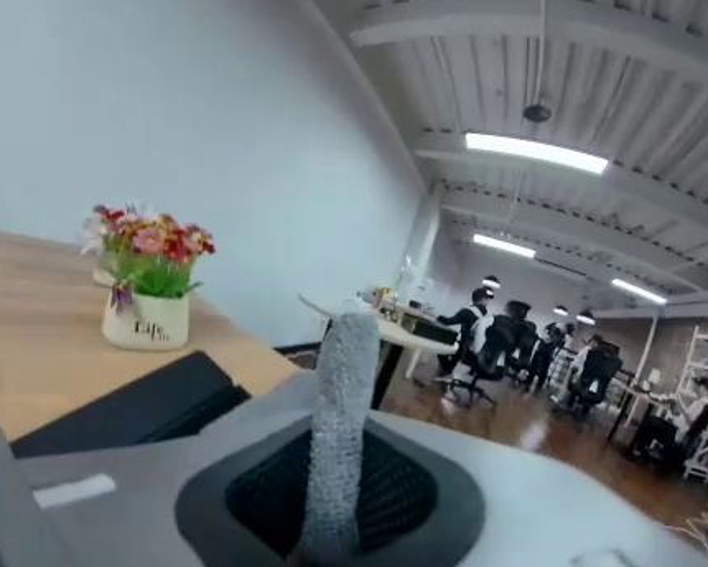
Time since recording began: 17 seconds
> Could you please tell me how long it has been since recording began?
17 seconds
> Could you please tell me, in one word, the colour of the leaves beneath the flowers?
Green
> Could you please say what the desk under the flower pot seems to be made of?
The desk seems to be made of light-coloured wood.
> camera to the spot at x=130, y=402 distance pls
Tell me briefly.
0.10m.
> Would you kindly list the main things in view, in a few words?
Potted flowers, desks, office chairs, people, ceiling lights
